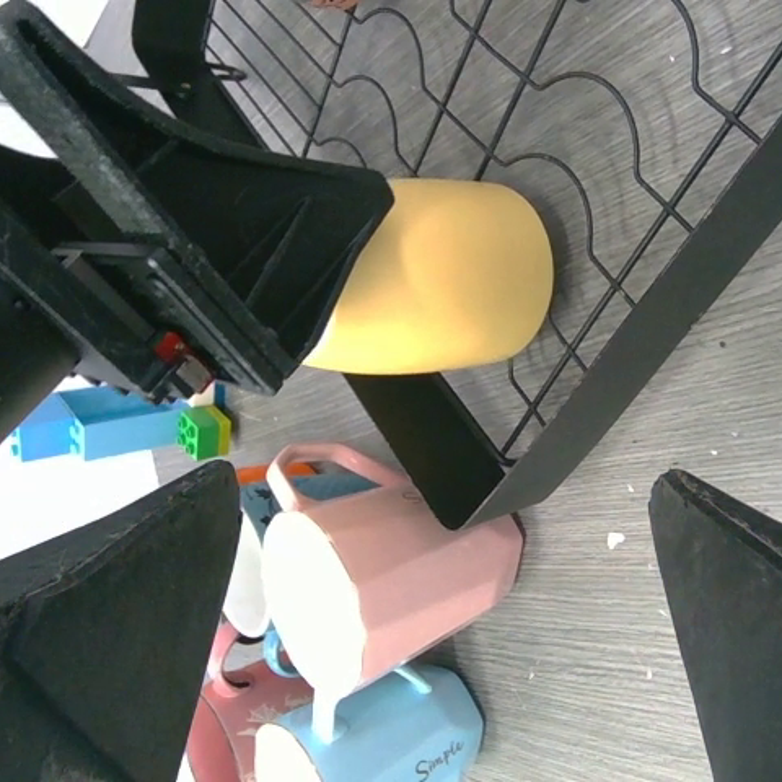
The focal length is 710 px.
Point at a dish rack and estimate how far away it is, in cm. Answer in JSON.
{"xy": [660, 113], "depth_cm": 27.3}
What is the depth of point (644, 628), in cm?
31.9
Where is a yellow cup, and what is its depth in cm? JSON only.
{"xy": [443, 300], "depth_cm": 25.9}
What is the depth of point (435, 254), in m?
0.256
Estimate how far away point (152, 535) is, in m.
0.107
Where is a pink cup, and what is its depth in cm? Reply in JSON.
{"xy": [382, 579], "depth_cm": 29.2}
